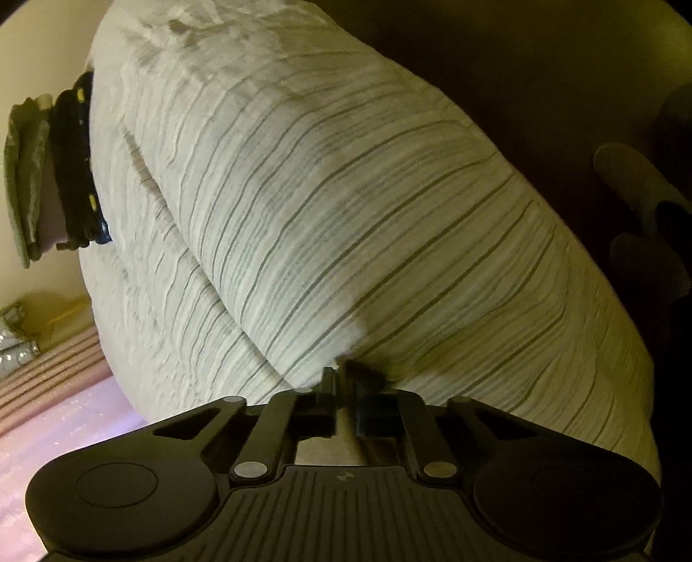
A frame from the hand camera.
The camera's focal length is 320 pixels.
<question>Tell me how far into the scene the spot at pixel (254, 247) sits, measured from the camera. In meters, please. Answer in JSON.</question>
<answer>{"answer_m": 0.181}</answer>
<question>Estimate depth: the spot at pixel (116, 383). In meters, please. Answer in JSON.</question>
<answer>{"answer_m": 1.536}</answer>
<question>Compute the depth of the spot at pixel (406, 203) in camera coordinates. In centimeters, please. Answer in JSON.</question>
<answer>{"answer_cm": 12.7}</answer>
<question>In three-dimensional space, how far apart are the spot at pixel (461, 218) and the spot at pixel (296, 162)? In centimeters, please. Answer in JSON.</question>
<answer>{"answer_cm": 8.1}</answer>
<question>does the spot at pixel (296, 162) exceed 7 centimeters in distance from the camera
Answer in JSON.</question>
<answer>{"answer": true}</answer>
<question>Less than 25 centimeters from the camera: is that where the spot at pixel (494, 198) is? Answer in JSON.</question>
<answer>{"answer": true}</answer>
